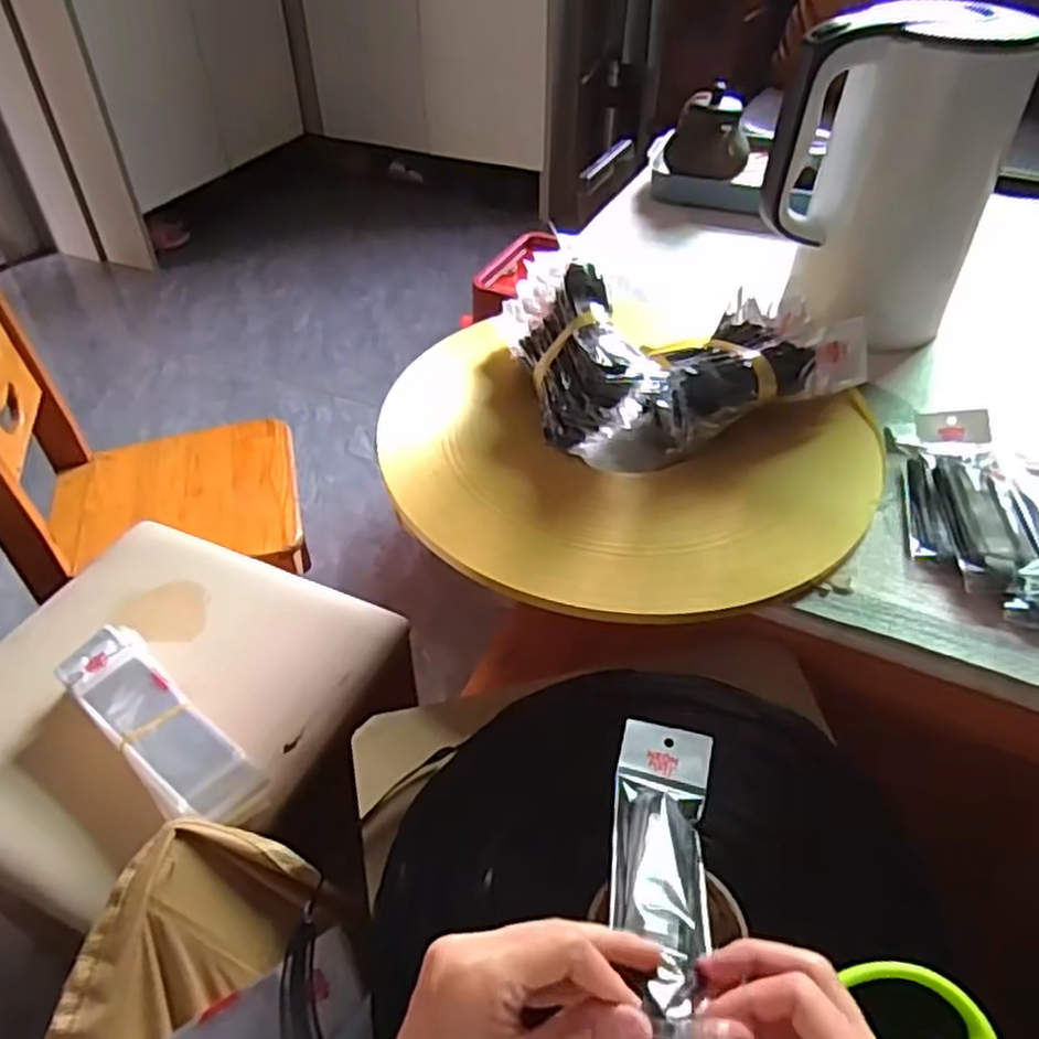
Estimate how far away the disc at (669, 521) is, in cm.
61.0
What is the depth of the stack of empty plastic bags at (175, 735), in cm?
59.6
